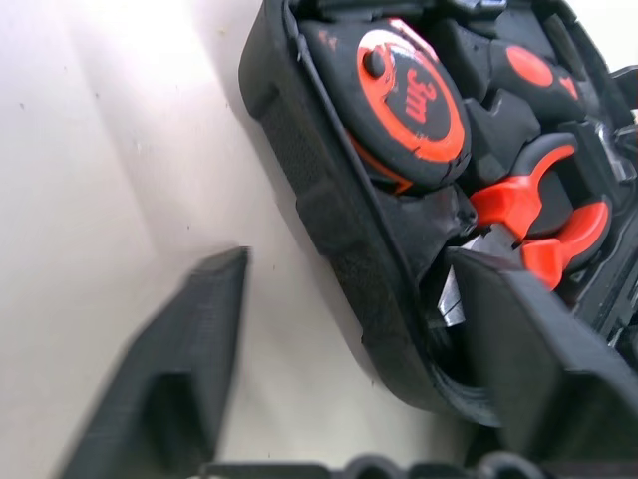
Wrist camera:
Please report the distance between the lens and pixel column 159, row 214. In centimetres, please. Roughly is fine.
10
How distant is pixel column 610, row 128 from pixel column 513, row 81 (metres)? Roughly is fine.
0.08
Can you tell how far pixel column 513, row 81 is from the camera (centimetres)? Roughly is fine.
15
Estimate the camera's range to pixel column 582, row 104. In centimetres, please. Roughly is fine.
17
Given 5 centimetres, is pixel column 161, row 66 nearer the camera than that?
Nope
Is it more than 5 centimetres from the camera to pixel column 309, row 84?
Yep
